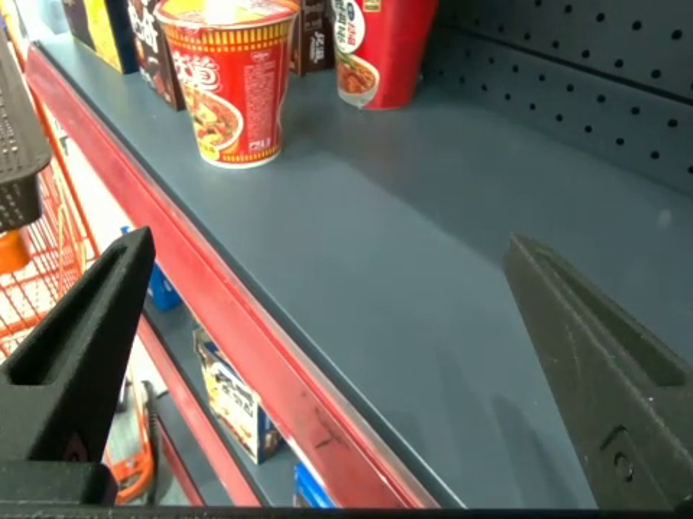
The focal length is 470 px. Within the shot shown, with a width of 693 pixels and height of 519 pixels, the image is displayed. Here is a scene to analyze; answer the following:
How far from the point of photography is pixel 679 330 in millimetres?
283

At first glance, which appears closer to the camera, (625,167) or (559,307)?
(559,307)

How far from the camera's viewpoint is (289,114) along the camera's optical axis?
0.437 m

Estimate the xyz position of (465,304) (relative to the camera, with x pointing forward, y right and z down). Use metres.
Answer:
(0.287, 0.070, 0.027)

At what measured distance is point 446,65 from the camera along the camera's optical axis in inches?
18.78

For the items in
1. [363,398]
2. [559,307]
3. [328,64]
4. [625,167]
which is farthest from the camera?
[328,64]

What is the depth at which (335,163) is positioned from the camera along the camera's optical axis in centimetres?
38.3

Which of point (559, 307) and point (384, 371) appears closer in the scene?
point (559, 307)

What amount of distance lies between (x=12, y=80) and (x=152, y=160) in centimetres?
35.5

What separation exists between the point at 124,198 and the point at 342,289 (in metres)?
0.209

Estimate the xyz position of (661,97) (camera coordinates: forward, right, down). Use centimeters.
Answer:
(36.8, 22.9, -11.9)

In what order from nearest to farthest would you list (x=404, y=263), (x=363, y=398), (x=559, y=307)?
(x=559, y=307) → (x=363, y=398) → (x=404, y=263)

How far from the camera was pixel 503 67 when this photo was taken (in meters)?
0.438

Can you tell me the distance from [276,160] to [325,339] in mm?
179

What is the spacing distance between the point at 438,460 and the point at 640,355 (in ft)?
0.480

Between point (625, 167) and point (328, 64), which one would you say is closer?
point (625, 167)

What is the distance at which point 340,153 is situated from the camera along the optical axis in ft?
1.295

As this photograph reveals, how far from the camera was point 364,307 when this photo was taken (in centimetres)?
28.2

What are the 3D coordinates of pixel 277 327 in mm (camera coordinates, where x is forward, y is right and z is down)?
(256, -38, 38)

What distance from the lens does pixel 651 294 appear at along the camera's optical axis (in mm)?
301

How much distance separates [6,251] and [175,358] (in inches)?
9.93

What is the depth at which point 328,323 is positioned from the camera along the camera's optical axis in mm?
271

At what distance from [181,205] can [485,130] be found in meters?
0.270
